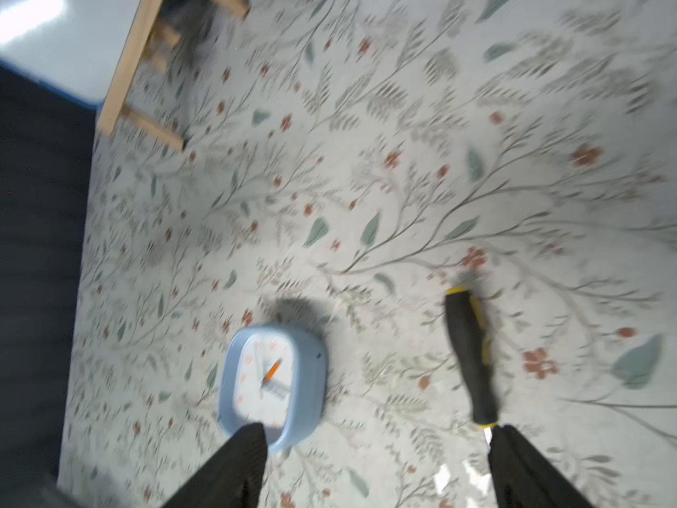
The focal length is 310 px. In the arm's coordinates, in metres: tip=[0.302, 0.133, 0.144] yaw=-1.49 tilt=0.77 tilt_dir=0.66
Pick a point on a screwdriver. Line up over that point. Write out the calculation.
Screwdriver: at (471, 359)
Going straight down, the gripper lands at: (467, 379)
Error right in the picture ≈ 0.003 m
Error up in the picture ≈ 0.012 m
Picture right, in the arm's axes = (cos(yaw), sin(yaw)) = (cos(-1.49), sin(-1.49)) = (0.081, -0.997)
Picture up, in the arm's axes = (-sin(yaw), cos(yaw)) = (0.997, 0.081)
Move = error right * picture right + error up * picture up = 0.003 * (0.081, -0.997) + 0.012 * (0.997, 0.081) = (0.012, -0.002) m
Target = tip + move = (0.302, 0.133) + (0.012, -0.002) = (0.314, 0.131) m
Distance to move = sqrt(0.012^2 + (-0.002)^2) = 0.012 m
Already lined up (within 0.02 m)? 0.012 < 0.02, so yes
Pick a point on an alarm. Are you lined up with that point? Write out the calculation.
Alarm: at (272, 377)
Going straight down, the gripper lands at: (467, 379)
Error right in the picture ≈ -0.181 m
Error up in the picture ≈ -0.015 m
Picture right, in the arm's axes = (cos(yaw), sin(yaw)) = (cos(-1.49), sin(-1.49)) = (0.081, -0.997)
Picture up, in the arm's axes = (-sin(yaw), cos(yaw)) = (0.997, 0.081)
Move = error right * picture right + error up * picture up = -0.181 * (0.081, -0.997) + (-0.015) * (0.997, 0.081) = (-0.030, 0.179) m
Target = tip + move = (0.302, 0.133) + (-0.030, 0.179) = (0.272, 0.312) m
Distance to move = sqrt((-0.030)^2 + 0.179^2) = 0.181 m
Lined up (within 0.02 m)? 0.181 >= 0.02, so no
